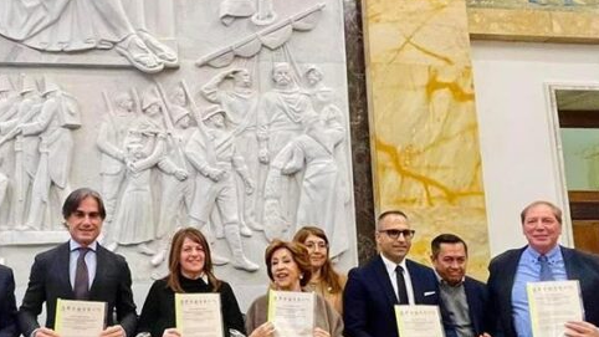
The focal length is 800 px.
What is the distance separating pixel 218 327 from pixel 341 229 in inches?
117

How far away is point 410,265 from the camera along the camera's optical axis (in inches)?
189

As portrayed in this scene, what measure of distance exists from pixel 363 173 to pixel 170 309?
3.09m

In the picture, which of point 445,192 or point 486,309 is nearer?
point 486,309

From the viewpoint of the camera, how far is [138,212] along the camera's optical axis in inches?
248

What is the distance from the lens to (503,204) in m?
7.50

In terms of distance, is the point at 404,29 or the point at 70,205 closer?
the point at 70,205

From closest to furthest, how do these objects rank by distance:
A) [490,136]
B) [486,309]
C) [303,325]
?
[303,325]
[486,309]
[490,136]

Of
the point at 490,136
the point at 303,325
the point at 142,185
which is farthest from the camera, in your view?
the point at 490,136

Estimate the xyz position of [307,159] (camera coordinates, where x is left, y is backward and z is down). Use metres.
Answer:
(-0.06, -6.79, -0.08)

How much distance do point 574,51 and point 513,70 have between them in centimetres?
67

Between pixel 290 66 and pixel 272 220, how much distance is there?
1362 millimetres

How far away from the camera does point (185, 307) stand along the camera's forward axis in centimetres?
382

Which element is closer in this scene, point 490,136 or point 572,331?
point 572,331

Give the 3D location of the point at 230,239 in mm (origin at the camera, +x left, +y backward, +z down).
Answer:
(559, -6500, 565)

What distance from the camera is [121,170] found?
250 inches

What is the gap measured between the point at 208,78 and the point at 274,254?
9.23 ft

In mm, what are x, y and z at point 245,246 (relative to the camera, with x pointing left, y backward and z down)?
(443, -6545, 626)

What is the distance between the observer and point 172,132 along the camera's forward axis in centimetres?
655

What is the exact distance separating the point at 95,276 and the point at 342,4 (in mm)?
3926

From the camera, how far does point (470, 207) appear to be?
23.3ft

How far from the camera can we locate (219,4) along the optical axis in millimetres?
6970

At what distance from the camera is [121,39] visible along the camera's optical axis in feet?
21.6
